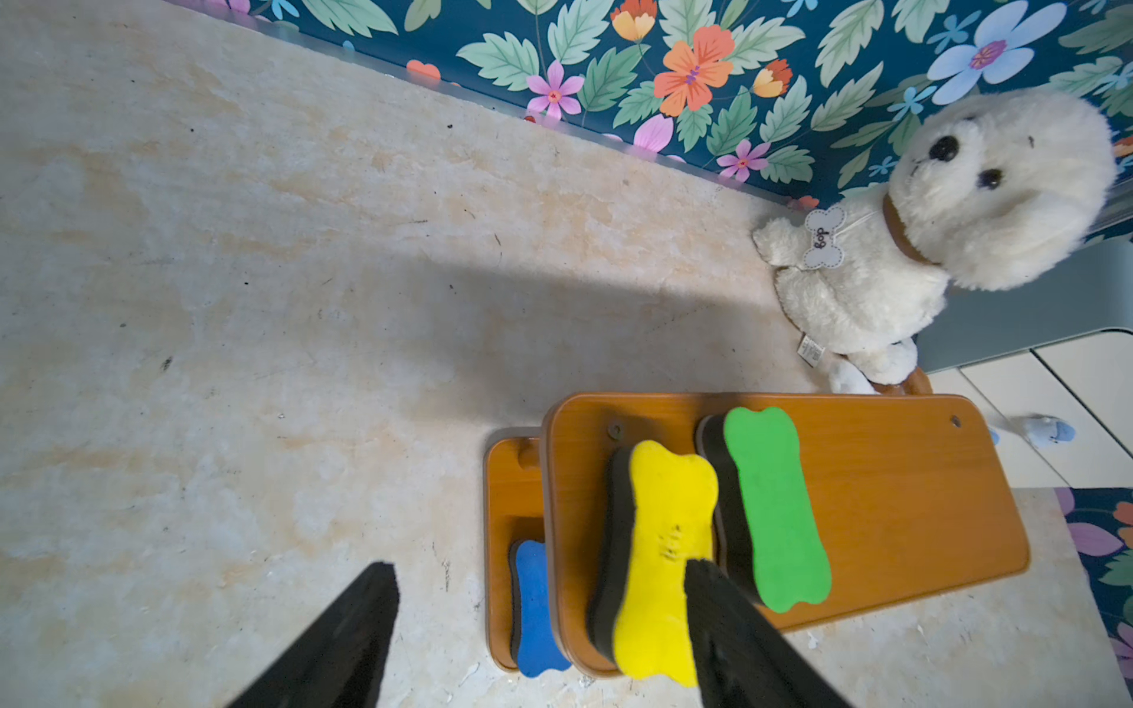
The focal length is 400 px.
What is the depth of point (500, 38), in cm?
36.6
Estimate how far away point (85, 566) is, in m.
0.206
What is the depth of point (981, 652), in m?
0.392
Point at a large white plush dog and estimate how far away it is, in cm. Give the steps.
Position in the image: (989, 202)
Edge pixels: (904, 153), (993, 290)
Apparent size = √((993 - 904)² + (290 - 153)²) = 163 px
Actual size ≈ 12.0 cm
Depth = focal length × actual size / apparent size = 400 × 12.0 / 163 = 29.4 cm
